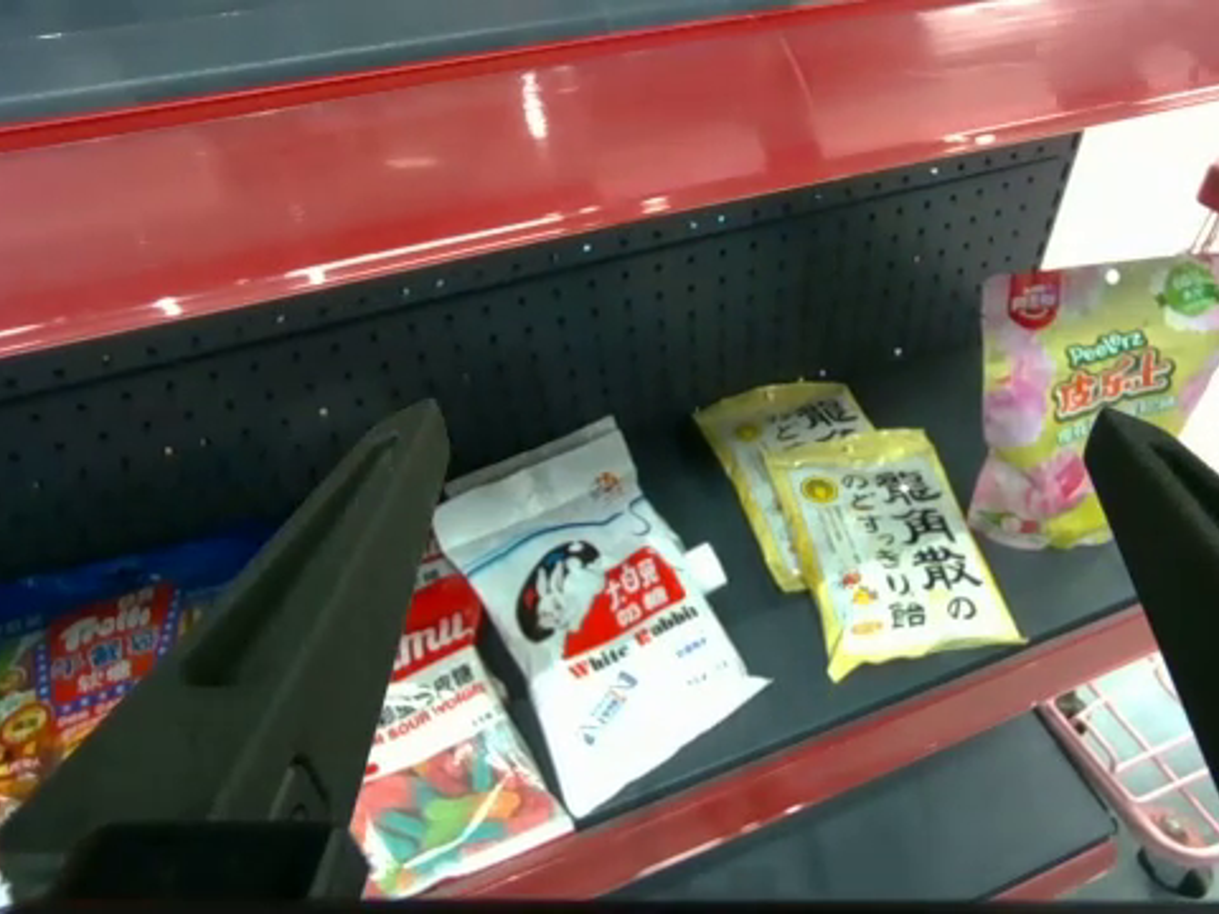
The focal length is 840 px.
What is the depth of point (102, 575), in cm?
54.1
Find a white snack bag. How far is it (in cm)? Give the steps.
Location: (554, 536)
Edge pixels: (509, 476), (672, 754)
Apparent size = √((672 − 509)² + (754 − 476)²) = 322 px
Real size ≈ 21.2 cm
Distance = focal length × real size ÷ apparent size = 840 × 21.2 ÷ 322 = 55.3 cm
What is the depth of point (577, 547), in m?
0.543
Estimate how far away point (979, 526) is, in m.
0.610
